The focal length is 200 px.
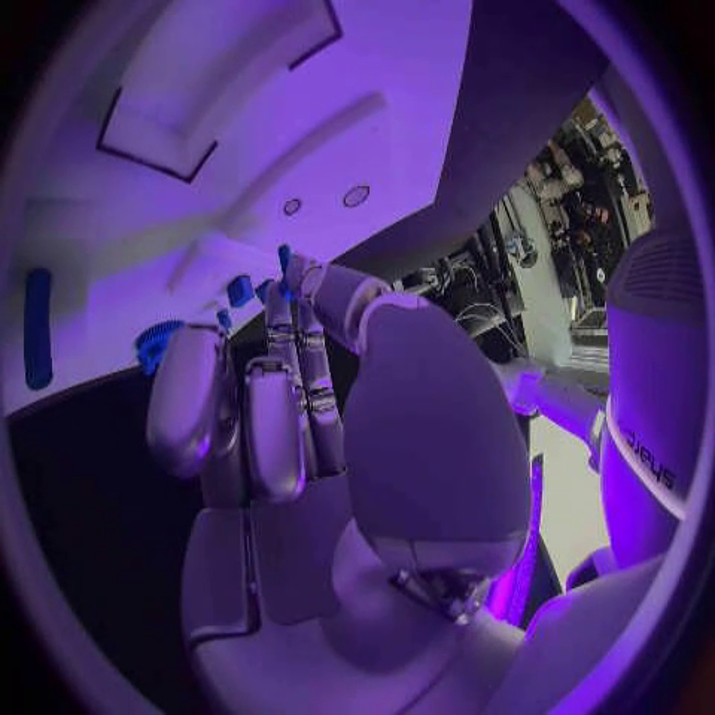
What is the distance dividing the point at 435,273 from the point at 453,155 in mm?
1456

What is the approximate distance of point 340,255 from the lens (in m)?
0.247

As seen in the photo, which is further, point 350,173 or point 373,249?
point 373,249

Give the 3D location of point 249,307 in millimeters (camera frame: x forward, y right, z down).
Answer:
(246, -140, -51)

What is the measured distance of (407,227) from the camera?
25.6 centimetres

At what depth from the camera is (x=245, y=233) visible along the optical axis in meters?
0.116

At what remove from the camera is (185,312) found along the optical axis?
0.515 feet

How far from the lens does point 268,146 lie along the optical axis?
7.3 centimetres

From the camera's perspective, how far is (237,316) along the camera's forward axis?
0.810 ft

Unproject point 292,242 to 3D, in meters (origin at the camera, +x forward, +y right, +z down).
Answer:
(0.159, -0.053, -0.078)

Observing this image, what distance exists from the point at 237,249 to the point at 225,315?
0.080m

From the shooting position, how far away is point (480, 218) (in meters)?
0.337

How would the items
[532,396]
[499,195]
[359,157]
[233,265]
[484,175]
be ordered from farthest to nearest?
[532,396] → [499,195] → [484,175] → [233,265] → [359,157]

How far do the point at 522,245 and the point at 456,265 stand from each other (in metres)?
0.571

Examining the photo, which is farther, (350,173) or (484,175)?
(484,175)

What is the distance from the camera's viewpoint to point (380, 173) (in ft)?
0.419

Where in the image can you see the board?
[373,61]
